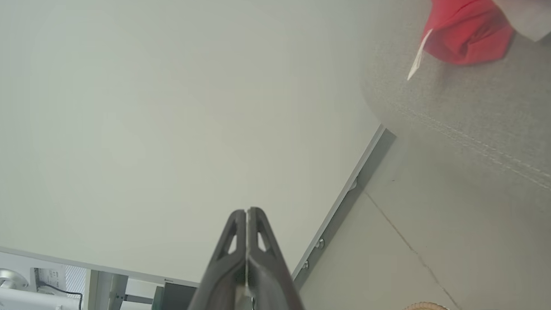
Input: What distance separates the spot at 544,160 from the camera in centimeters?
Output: 17.0 centimeters
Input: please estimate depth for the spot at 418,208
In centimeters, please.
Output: 67.1 centimeters
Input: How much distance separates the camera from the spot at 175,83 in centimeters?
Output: 64.2 centimeters
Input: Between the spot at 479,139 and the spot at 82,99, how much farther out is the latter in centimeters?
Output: 39.3 centimeters
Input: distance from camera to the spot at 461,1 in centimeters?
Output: 19.5 centimeters
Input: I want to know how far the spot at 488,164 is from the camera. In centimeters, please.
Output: 21.3 centimeters
